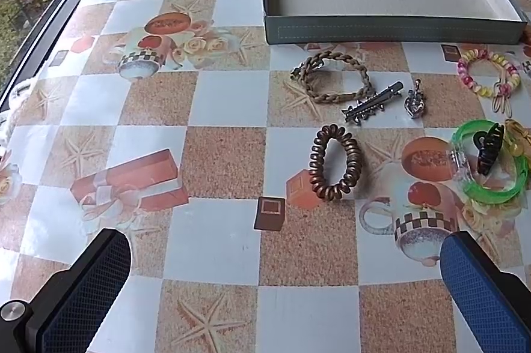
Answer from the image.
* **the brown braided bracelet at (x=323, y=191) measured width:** 3.8cm
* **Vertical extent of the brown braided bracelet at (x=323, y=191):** 1.9cm
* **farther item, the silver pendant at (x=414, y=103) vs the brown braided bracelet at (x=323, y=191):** The silver pendant
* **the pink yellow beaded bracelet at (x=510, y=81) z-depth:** 32.0cm
